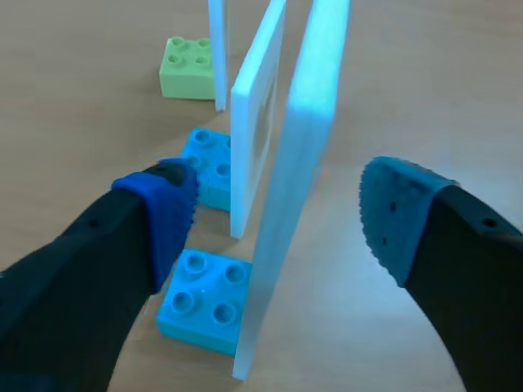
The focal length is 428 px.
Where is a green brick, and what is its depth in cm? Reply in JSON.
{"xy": [186, 69], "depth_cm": 24.2}
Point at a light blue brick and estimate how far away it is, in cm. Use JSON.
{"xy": [205, 288], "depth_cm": 16.3}
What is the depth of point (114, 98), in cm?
24.9
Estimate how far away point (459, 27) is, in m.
0.32
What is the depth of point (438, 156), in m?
0.24
